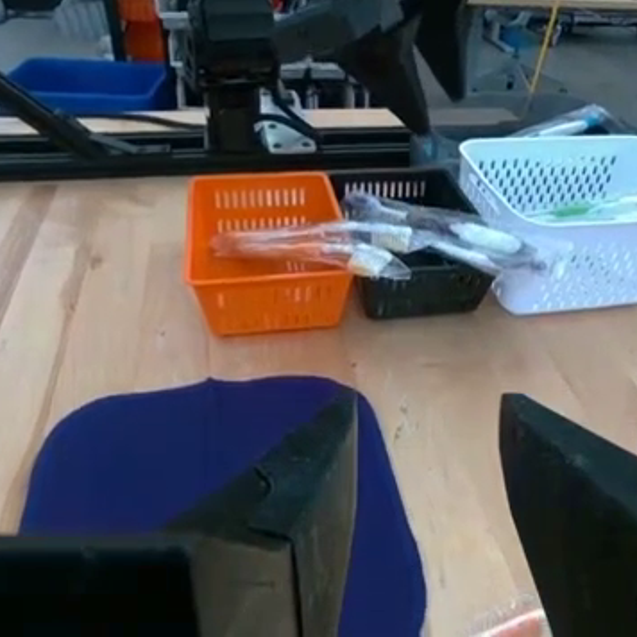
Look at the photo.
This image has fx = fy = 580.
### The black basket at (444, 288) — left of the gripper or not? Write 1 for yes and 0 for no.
0

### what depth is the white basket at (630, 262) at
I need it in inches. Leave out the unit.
17

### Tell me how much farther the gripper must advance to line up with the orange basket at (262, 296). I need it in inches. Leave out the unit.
10

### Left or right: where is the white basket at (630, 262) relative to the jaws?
right

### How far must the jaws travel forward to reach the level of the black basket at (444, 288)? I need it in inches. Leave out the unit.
12

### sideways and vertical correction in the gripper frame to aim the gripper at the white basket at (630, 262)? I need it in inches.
right: 7, down: 2

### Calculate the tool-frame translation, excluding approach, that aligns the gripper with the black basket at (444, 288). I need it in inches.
right: 2, down: 3

